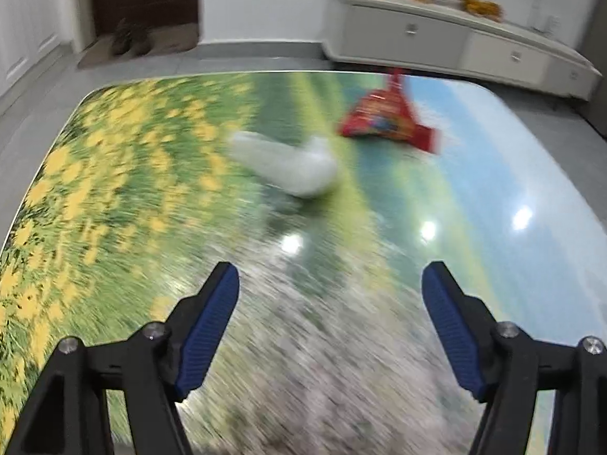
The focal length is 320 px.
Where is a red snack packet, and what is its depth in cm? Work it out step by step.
Pixel: (383, 112)
Opposite edges: (387, 138), (400, 70)
Size in the image = sqrt((400 - 387)**2 + (138 - 70)**2) = 69 px
True size ~ 6.4 cm
Distance from the camera = focal length * true size / size in the image = 320 * 6.4 / 69 = 29.7 cm
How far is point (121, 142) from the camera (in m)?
0.26
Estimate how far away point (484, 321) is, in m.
0.08
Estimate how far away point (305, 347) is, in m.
0.16
